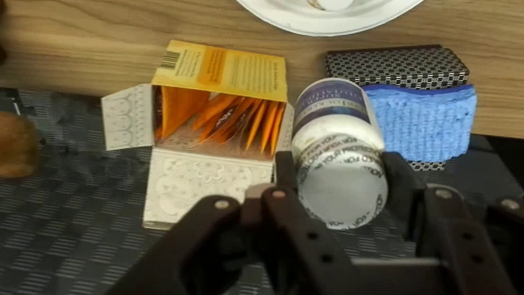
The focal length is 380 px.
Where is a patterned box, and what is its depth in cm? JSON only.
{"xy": [394, 67], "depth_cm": 32.7}
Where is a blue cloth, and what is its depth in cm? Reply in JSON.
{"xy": [419, 124], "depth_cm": 31.6}
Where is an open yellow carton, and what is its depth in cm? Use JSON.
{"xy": [222, 70], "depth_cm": 33.2}
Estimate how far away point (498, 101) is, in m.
0.401
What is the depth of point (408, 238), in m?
0.139
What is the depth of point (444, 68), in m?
0.320
